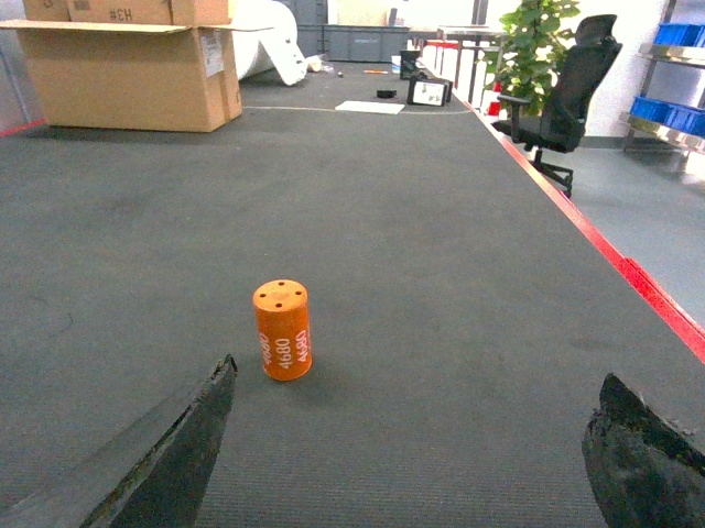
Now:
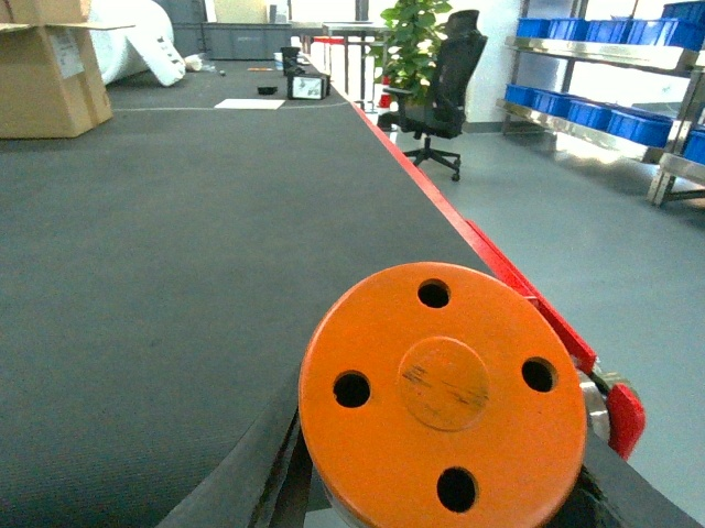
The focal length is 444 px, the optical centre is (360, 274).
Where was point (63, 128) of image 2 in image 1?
[201, 123]
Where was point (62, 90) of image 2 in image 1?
[204, 88]
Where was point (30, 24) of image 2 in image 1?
[187, 26]
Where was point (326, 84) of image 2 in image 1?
[448, 90]
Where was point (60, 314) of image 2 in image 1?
[200, 317]
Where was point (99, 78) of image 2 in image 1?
[235, 77]
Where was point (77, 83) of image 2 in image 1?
[217, 81]
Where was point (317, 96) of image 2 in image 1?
[438, 102]
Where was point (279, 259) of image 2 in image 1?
[416, 281]
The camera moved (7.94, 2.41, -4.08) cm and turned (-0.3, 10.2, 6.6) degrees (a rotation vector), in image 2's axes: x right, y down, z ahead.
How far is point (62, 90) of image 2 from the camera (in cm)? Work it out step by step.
Same point in image 1: (204, 88)
Lens distortion: small
Without the rotation = (204, 88) rotated by (0.3, -10.2, -6.6) degrees = (85, 94)
Disparity in x = 85 − 62 = 23 px
Pixels from centre = 85 − 360 = -275 px
Depth = (focal length × move right − pixels from centre × move ahead) ÷ disparity = (444 × 7.94 − (-275) × (-4.08)) ÷ 23 = (3525.36 − 1122) ÷ 23 = 2403.36 ÷ 23 = 104.5 cm
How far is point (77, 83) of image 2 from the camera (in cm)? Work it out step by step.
Same point in image 1: (217, 81)
Lens distortion: small
Without the rotation = (217, 81) rotated by (0.3, -10.2, -6.6) degrees = (99, 86)
Disparity in x = 99 − 77 = 22 px
Pixels from centre = 99 − 360 = -261 px
Depth = (focal length × move right − pixels from centre × move ahead) ÷ disparity = (444 × 7.94 − (-261) × (-4.08)) ÷ 22 = (3525.36 − 1064.88) ÷ 22 = 2460.48 ÷ 22 = 111.8 cm
